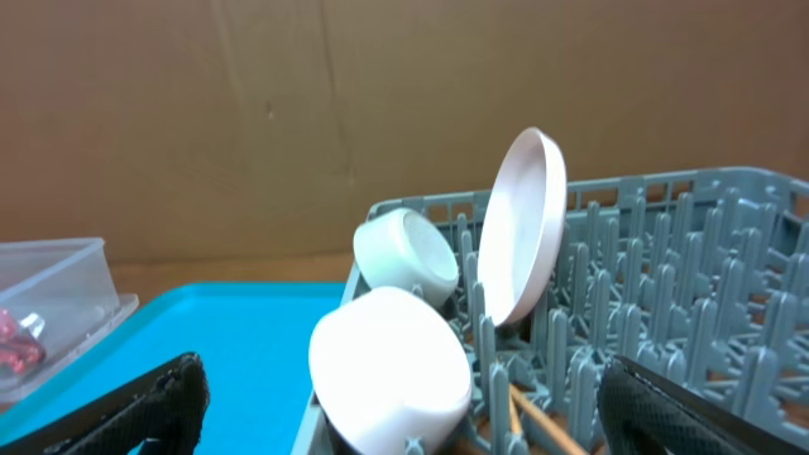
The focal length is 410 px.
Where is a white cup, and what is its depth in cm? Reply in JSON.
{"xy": [402, 252], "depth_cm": 36.7}
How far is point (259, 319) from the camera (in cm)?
50.4
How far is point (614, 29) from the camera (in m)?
0.50
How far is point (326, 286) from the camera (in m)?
0.53
